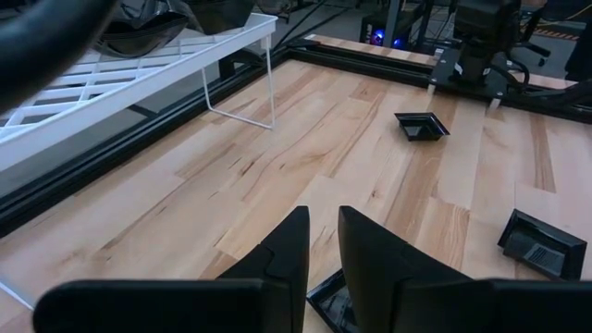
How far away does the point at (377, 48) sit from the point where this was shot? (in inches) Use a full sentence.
In camera coordinates, the point at (377, 48) has a depth of 28.8 in.

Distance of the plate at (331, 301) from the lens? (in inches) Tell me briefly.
The plate at (331, 301) is at a depth of 9.6 in.

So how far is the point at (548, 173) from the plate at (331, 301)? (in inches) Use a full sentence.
The point at (548, 173) and the plate at (331, 301) sit about 13.4 in from each other.

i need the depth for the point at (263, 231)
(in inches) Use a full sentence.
The camera sees the point at (263, 231) at a depth of 12.1 in.

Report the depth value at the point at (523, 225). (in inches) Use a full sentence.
The camera's distance to the point at (523, 225) comes out to 11.8 in.

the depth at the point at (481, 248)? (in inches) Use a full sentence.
The camera's distance to the point at (481, 248) comes out to 11.5 in.

